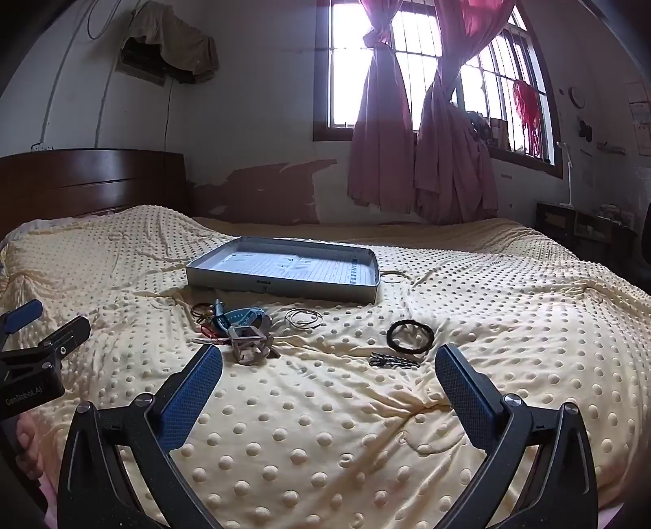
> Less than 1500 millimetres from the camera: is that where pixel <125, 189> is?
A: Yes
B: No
A
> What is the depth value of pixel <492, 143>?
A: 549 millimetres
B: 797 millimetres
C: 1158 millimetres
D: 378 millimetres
C
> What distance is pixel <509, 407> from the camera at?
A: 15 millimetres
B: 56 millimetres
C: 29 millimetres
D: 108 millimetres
B
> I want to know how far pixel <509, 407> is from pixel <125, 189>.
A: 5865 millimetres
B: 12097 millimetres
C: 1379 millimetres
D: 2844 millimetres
C
